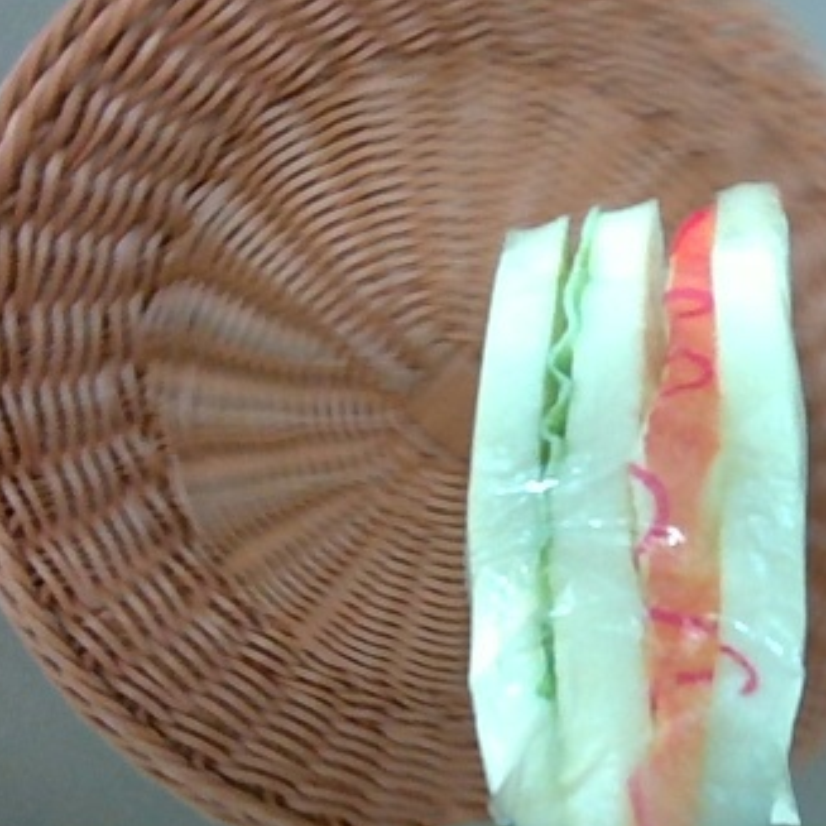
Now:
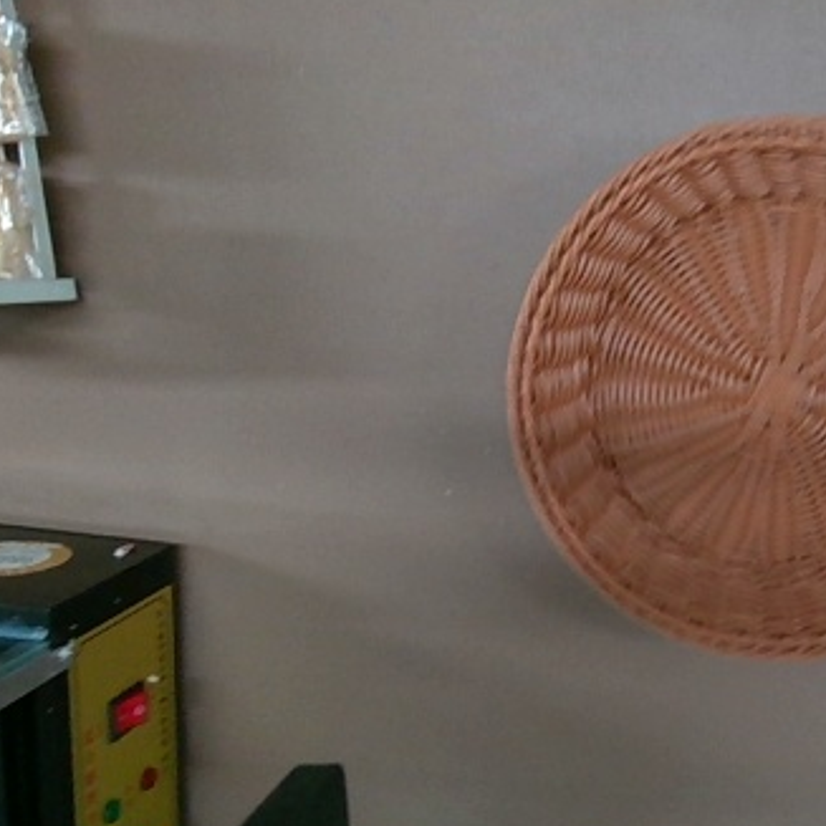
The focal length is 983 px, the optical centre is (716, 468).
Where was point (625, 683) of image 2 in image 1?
[98, 782]
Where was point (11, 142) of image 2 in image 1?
out of view
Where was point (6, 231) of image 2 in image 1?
out of view
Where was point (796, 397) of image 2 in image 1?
hidden
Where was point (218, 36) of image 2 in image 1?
out of view
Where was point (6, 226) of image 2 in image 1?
out of view
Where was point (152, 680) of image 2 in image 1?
out of view
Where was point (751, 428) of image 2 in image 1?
[405, 451]
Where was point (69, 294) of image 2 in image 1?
out of view
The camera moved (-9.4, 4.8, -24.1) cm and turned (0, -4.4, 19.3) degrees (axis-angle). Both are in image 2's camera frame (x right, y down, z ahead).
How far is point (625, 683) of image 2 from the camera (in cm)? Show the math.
In image 1: (98, 782)
Lens distortion: small
Without the rotation = (98, 782) rotated by (0, 4.4, -19.3) degrees = (328, 937)
Disparity in x = 328 - 625 = -297 px
Pixels from centre = 328 - 716 = -388 px
Depth = (focal length × move right - pixels from centre × move ahead) / disparity = (983 × (-9.4) - (-388) × (-24.1)) / (-297) = (-9240.2 - 9350.8) / (-297) = -18591 / (-297) = 62.6 cm
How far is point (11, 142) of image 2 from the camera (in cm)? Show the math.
In image 1: out of view, so can't triangulate
Depth ≈ 54.1 cm
